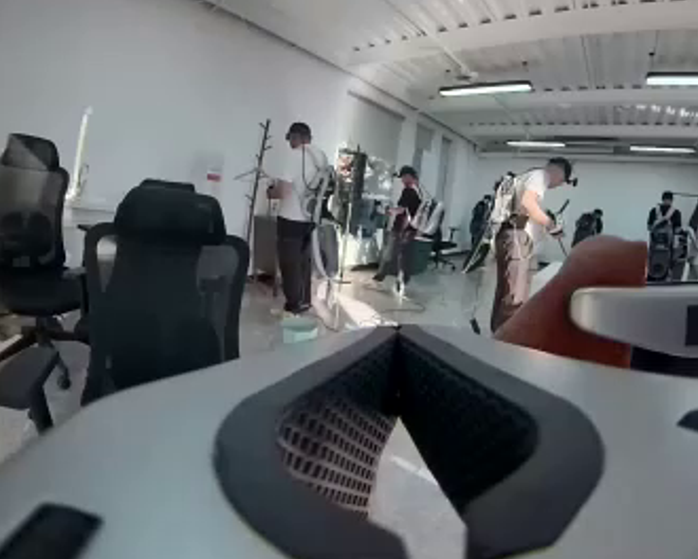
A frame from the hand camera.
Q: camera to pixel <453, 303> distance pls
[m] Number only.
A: 3.82
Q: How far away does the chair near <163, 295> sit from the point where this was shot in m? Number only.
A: 0.99
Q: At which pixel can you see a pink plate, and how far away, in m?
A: Not in view.
